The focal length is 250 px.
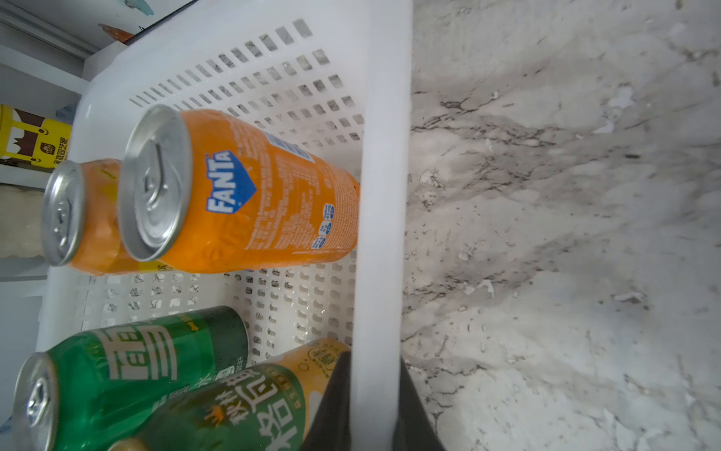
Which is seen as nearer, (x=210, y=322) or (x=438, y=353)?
(x=438, y=353)

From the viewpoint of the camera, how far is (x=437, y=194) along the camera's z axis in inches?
6.47

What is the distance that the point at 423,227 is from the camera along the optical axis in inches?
6.56

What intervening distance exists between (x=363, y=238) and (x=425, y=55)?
0.535 feet

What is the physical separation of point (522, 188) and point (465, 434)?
5.31 inches

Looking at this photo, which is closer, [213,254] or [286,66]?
[213,254]

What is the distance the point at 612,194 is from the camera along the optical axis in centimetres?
12.5

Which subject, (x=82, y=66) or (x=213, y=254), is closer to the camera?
(x=213, y=254)

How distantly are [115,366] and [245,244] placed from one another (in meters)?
0.117

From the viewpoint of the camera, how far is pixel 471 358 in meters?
0.147

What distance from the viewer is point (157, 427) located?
0.093 metres

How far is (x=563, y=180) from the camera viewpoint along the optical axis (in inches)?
5.31

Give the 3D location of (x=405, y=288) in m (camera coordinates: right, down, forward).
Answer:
(0.029, 0.040, 0.168)

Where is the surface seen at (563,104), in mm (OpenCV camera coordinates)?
(110, -61, 138)

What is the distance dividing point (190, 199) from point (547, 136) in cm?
17.3

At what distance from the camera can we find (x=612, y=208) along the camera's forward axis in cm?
12.5

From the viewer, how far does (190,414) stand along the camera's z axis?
0.098 meters

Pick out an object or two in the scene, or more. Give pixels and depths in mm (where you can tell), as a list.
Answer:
- dark green can [234,406]: 106 mm
- basket [384,195]
